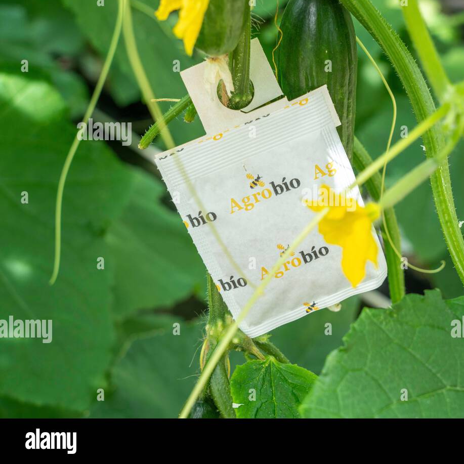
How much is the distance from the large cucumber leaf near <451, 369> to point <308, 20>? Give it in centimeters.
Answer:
~12 cm
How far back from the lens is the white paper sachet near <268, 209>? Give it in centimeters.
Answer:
~34 cm
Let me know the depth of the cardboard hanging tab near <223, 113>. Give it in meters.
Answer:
~0.34 m
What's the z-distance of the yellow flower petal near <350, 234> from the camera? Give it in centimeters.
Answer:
~29 cm
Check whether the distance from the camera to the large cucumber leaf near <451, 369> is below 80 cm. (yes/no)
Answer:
Yes
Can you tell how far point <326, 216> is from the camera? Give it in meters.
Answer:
~0.29 m
